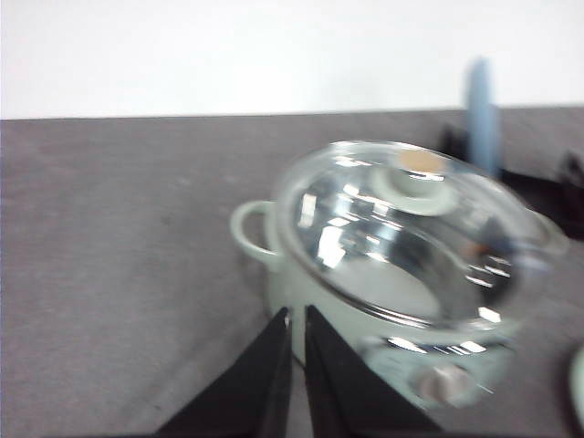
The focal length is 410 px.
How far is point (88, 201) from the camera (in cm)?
56.5
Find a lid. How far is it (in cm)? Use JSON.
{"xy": [422, 242], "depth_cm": 47.9}
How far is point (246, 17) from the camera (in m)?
0.68
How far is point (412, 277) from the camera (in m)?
0.49
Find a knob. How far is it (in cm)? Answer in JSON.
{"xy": [441, 383], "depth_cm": 30.6}
